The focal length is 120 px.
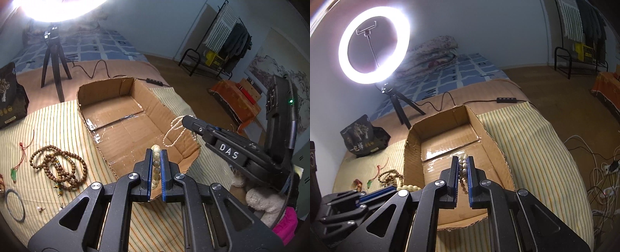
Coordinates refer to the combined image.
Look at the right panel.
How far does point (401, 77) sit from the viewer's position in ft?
3.242

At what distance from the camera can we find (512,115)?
317 millimetres

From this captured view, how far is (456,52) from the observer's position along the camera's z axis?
3.032 feet

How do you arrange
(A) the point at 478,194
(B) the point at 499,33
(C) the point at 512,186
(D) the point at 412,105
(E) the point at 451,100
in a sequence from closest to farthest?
(A) the point at 478,194, (C) the point at 512,186, (D) the point at 412,105, (E) the point at 451,100, (B) the point at 499,33

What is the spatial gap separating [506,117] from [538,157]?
0.145 metres

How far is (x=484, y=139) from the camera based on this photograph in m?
0.245

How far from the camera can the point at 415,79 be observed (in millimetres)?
1017

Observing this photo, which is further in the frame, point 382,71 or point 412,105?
point 412,105

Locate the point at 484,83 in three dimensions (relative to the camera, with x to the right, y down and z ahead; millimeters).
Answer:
(101, -209, 519)

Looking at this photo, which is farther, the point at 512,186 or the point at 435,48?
the point at 435,48

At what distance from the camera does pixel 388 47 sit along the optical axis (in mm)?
234

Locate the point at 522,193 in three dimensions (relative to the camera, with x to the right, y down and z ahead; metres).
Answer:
(0.040, 0.043, 0.064)

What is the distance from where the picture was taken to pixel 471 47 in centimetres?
125.5

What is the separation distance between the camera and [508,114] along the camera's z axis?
325 millimetres

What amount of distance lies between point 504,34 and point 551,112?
1176mm

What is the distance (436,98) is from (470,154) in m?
0.360

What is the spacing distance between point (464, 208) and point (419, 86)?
0.832 metres
